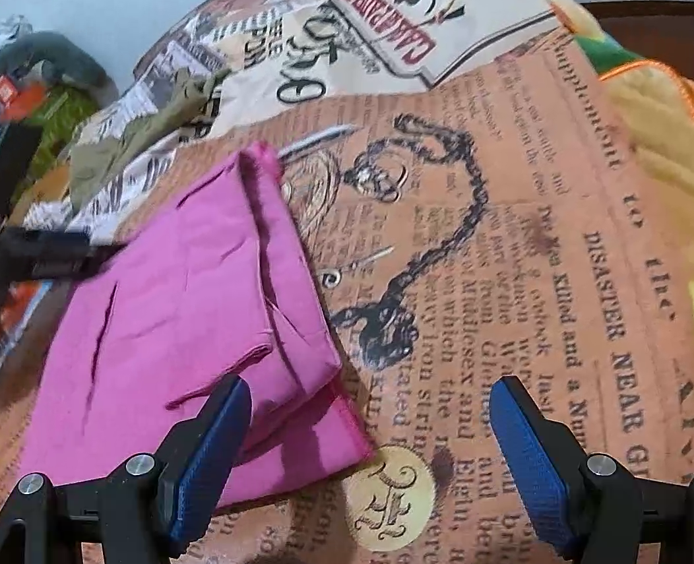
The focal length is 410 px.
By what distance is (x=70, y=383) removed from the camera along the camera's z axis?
0.612 ft

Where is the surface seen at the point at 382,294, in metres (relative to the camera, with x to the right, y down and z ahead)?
(0.016, 0.006, 0.189)

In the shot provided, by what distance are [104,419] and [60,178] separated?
0.877 metres

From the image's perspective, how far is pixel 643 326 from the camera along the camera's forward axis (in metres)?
0.148

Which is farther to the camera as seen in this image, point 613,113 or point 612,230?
point 613,113

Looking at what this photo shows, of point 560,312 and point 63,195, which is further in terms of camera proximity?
point 63,195

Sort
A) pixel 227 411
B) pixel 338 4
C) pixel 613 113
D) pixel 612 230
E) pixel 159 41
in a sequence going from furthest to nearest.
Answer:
pixel 159 41 > pixel 338 4 > pixel 613 113 > pixel 612 230 > pixel 227 411

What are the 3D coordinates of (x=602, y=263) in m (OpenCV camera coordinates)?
(0.127, -0.009, 0.175)

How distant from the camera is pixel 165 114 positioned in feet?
1.297

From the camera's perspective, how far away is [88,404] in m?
0.173

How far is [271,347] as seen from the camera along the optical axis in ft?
0.480

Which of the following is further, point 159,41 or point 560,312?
point 159,41

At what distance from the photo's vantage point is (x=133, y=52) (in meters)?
1.364

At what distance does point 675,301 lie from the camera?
146mm

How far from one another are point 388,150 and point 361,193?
50mm

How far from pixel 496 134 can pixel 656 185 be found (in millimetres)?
116

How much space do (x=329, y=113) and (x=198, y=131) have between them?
174 mm

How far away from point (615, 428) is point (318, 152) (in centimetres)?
26.4

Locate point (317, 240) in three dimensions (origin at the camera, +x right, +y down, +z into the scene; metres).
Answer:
(-0.017, -0.023, 0.230)

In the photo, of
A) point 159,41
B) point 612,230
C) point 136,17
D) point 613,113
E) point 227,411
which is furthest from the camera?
point 136,17

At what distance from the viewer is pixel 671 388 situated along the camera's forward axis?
0.127 meters

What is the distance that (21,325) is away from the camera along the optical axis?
0.273m

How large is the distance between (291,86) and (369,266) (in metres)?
0.263
